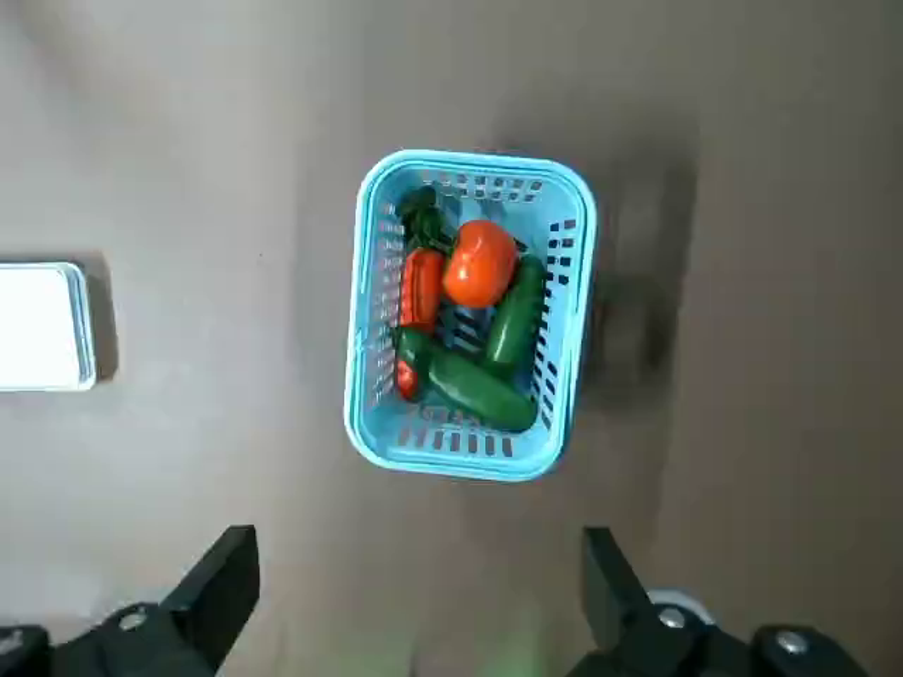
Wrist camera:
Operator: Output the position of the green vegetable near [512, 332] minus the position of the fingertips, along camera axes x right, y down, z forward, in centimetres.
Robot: (7.0, -6.4, 41.5)
